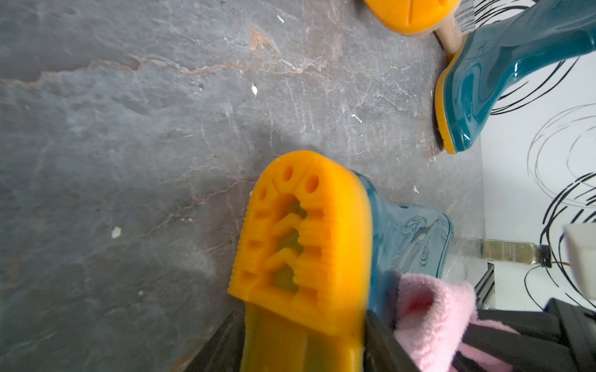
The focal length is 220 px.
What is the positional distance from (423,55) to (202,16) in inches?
12.32

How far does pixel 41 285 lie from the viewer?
7.3 centimetres

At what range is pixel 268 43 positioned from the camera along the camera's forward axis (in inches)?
5.42

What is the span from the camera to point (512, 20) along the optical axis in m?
0.341

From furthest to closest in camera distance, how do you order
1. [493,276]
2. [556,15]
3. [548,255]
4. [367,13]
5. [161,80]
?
1. [493,276]
2. [548,255]
3. [556,15]
4. [367,13]
5. [161,80]

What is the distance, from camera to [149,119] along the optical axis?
95 mm

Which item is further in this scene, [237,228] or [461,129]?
[461,129]

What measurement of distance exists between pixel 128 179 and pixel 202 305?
0.201 feet

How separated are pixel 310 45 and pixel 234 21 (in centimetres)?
5.8

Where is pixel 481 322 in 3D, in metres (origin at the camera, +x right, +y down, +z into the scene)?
(0.129, 0.090, 0.150)

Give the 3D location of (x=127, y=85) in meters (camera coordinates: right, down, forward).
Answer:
(-0.068, -0.038, 0.091)

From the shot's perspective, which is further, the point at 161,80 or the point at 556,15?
the point at 556,15

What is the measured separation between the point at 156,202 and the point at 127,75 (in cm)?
4.9

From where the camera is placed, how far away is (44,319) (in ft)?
0.239

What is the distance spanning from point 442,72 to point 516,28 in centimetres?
10.9

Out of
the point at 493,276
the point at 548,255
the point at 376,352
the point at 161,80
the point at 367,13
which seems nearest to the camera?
the point at 376,352

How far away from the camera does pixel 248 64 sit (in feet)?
0.419

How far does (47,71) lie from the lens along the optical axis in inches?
3.04

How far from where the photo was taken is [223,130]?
116 millimetres

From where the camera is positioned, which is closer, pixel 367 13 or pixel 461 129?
pixel 367 13

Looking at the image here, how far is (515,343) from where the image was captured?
0.134 m

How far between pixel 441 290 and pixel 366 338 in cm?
7.7

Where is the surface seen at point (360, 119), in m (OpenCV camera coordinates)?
(0.056, -0.055, 0.199)
